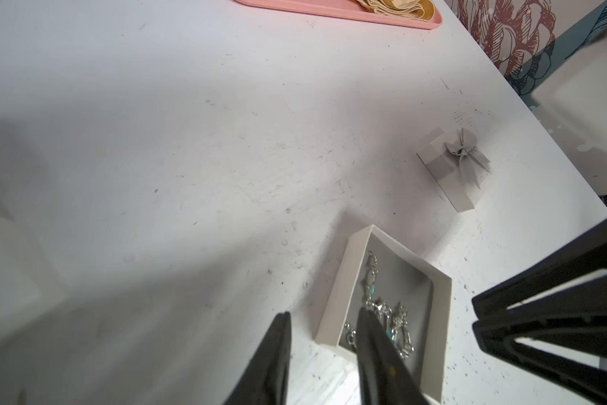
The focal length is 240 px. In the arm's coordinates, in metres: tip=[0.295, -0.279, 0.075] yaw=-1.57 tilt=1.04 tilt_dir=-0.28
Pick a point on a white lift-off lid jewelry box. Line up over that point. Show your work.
White lift-off lid jewelry box: at (329, 335)
Going straight down, the gripper lands at: (280, 324)
Error right in the image ≈ 0.026 m
Error up in the image ≈ -0.005 m
Image right, in the arm's axes = (cos(yaw), sin(yaw)) = (cos(-1.57), sin(-1.57)) = (0.001, -1.000)
Image up, in the arm's axes = (-sin(yaw), cos(yaw)) = (1.000, 0.001)
Move = error right × image right + error up × image up = 0.026 × (0.001, -1.000) + (-0.005) × (1.000, 0.001) = (-0.005, -0.026) m
Target = tip + move = (0.295, -0.279) + (-0.005, -0.026) = (0.290, -0.305) m
Length of the move = √((-0.005)² + (-0.026)²) = 0.026 m
Lined up before the move (within 0.02 m)? 0.026 ≥ 0.02, so no
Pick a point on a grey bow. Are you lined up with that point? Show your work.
Grey bow: at (463, 150)
Going straight down, the gripper lands at: (280, 324)
Error right in the image ≈ 0.176 m
Error up in the image ≈ 0.153 m
Image right, in the arm's axes = (cos(yaw), sin(yaw)) = (cos(-1.57), sin(-1.57)) = (0.001, -1.000)
Image up, in the arm's axes = (-sin(yaw), cos(yaw)) = (1.000, 0.001)
Move = error right × image right + error up × image up = 0.176 × (0.001, -1.000) + 0.153 × (1.000, 0.001) = (0.153, -0.176) m
Target = tip + move = (0.295, -0.279) + (0.153, -0.176) = (0.448, -0.455) m
Length of the move = √(0.153² + (-0.176)²) = 0.233 m
Lined up (within 0.02 m)? 0.233 ≥ 0.02, so no
